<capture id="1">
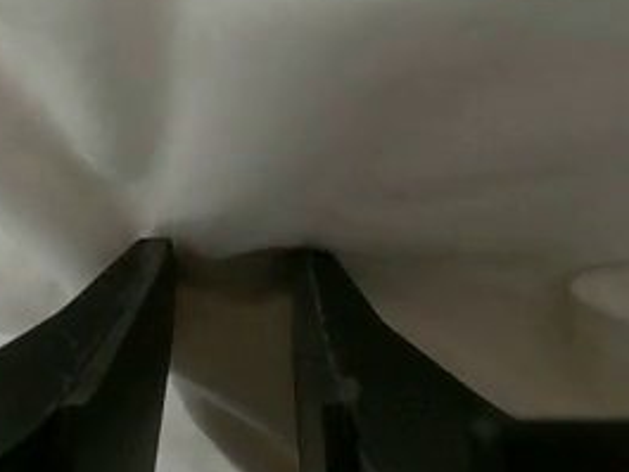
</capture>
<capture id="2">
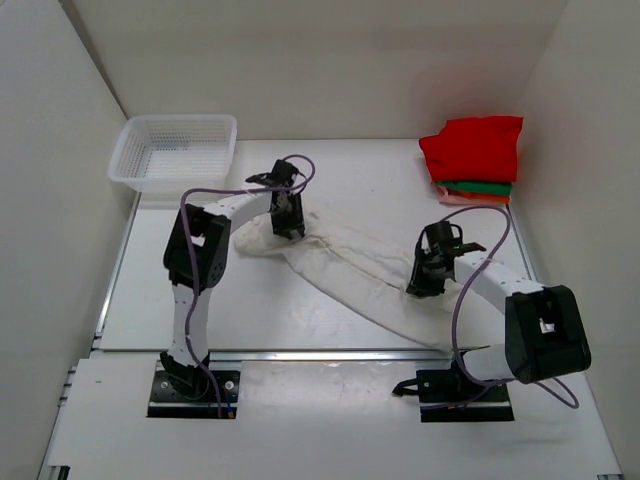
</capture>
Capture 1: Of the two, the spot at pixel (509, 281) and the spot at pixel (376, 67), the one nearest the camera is the spot at pixel (376, 67).
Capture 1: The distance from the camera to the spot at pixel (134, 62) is 138 millimeters.
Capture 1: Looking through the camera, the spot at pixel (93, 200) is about 157 millimeters away.
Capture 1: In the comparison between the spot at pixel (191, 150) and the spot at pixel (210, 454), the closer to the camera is the spot at pixel (191, 150).
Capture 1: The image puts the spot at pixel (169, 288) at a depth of 146 millimeters.
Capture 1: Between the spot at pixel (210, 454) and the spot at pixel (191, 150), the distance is 70 millimeters.
